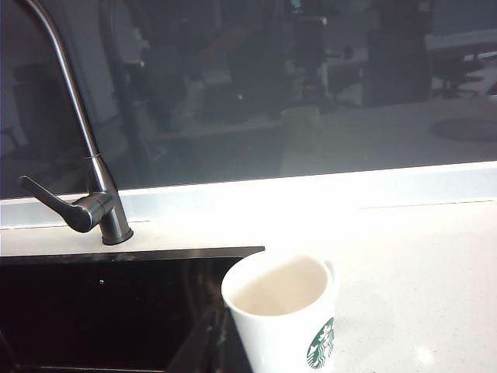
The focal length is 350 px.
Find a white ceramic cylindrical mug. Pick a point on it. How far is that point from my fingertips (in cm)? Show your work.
Where the fingertips would meet: pixel (219, 323), depth ≈ 9.6 cm
White ceramic cylindrical mug: pixel (278, 294), depth ≈ 30.9 cm
Ahead = object depth - fingertip depth = 30.9 - 9.6 = 21.3 cm
Right of the fingertips ≈ 3.1 cm
Down from the fingertips ≈ 5.8 cm
Distance = sqrt(ahead^2 + right^2 + down^2) = sqrt(21.3^2 + 3.1^2 + 5.8^2) = 22.3 cm
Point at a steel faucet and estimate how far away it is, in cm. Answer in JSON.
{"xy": [101, 207], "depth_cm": 51.7}
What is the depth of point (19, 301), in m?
0.535
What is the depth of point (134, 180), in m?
0.616
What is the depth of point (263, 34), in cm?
48.8
